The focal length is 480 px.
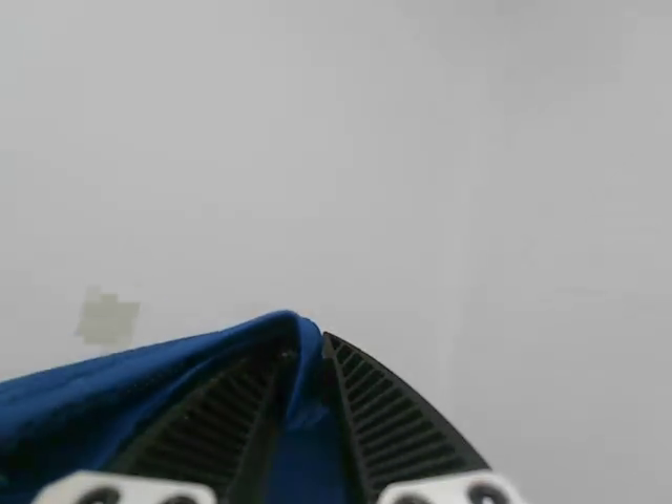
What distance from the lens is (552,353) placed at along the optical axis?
456 mm

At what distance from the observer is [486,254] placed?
507 millimetres

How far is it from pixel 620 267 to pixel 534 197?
0.347 feet

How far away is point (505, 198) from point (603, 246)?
105mm

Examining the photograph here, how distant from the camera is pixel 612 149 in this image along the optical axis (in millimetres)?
495

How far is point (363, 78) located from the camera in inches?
18.63

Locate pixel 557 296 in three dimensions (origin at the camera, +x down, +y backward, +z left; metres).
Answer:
(0.048, -0.470, -0.222)

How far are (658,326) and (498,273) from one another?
145mm

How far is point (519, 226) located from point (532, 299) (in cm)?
7.9

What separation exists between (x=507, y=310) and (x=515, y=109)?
0.765 ft

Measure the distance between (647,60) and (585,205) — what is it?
17.7 centimetres

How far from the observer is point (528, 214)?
1.655ft

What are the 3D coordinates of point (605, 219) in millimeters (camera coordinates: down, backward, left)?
(-27, -476, -273)

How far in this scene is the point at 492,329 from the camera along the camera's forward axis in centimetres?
48.2

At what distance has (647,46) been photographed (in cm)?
51.4

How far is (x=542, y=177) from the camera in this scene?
1.679ft

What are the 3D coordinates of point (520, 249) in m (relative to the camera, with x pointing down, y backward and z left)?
(0.002, -0.496, -0.197)

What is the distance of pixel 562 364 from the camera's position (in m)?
0.450
